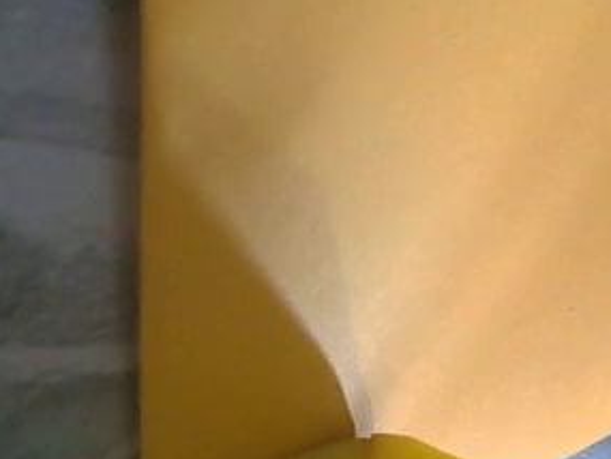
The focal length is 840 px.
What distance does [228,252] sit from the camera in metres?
0.068

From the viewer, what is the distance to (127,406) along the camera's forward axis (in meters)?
0.070

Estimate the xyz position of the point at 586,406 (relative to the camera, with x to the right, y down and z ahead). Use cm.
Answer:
(4.2, 2.6, 12.6)

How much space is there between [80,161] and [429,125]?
0.033m

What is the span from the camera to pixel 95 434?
6.9cm

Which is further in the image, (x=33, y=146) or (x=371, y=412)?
(x=371, y=412)

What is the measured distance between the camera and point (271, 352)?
0.252 ft

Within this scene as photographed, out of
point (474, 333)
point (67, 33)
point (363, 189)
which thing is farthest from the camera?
point (474, 333)

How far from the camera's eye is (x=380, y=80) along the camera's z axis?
70 mm

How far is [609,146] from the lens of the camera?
0.098m

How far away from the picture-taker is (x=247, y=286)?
0.233ft

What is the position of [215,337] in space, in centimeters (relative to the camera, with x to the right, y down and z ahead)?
(-0.7, 0.9, 7.2)

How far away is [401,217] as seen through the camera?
7.9 centimetres

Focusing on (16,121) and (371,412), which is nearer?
(16,121)

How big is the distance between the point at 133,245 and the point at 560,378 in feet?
0.243

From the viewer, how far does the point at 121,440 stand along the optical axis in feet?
0.233

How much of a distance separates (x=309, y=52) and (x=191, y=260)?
0.061 ft

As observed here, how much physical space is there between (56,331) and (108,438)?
0.041 ft

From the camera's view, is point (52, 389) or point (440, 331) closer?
point (52, 389)

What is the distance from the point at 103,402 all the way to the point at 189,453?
0.012 metres

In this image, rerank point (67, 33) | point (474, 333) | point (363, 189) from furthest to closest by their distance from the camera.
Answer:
point (474, 333)
point (363, 189)
point (67, 33)

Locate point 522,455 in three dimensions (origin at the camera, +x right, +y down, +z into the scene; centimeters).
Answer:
(3.1, 3.2, 12.0)

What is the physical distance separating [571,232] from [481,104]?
0.096ft
